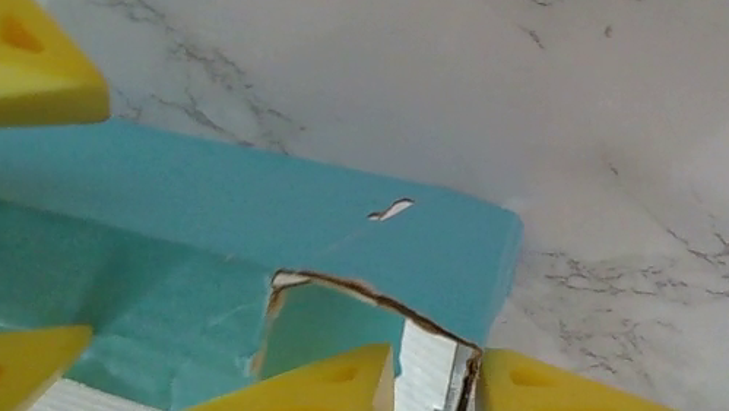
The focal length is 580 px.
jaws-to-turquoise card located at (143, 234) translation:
0.05 m left, 0.02 m up, 0.01 m forward
